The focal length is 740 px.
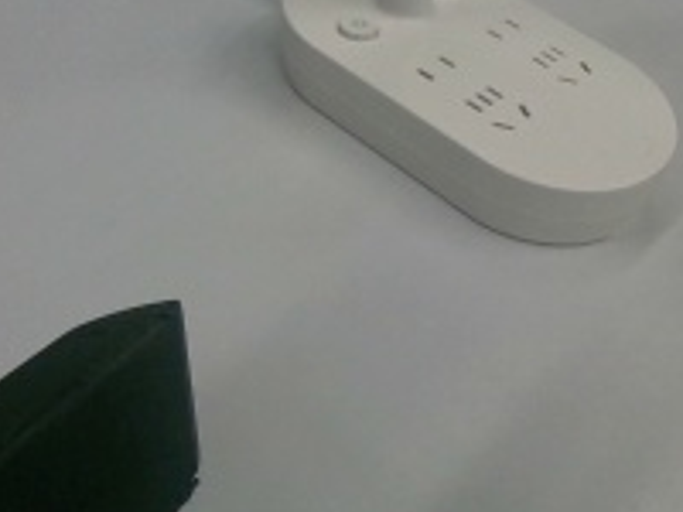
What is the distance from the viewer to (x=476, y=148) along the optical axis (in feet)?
0.852

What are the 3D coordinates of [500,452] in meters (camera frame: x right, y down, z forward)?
(0.049, 0.060, 0.221)

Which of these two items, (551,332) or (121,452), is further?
(551,332)

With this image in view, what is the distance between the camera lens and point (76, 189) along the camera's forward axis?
28.3 centimetres

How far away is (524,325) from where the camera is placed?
9.86 inches

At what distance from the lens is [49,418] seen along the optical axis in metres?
0.069

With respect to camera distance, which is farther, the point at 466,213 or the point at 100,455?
the point at 466,213

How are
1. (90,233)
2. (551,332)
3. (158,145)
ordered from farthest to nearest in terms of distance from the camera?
(158,145) > (90,233) > (551,332)

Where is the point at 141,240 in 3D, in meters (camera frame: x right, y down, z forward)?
(-0.066, -0.005, 0.270)

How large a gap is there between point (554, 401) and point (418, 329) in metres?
0.051

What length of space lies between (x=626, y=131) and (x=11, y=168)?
0.735 feet

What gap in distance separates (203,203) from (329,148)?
0.054 meters

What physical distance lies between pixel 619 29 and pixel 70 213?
0.895 feet

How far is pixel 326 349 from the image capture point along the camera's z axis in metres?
0.244

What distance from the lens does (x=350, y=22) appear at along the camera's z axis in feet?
0.986

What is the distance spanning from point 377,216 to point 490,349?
0.068m

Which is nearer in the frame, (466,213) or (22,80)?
(466,213)

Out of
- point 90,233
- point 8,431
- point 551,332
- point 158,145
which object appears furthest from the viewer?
point 158,145

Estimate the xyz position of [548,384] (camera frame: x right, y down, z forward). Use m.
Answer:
(0.068, 0.042, 0.236)

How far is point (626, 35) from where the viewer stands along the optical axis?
366 millimetres

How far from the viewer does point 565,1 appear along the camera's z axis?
38.2 centimetres

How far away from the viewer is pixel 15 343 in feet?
0.799

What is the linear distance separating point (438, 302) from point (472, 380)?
3.2 centimetres
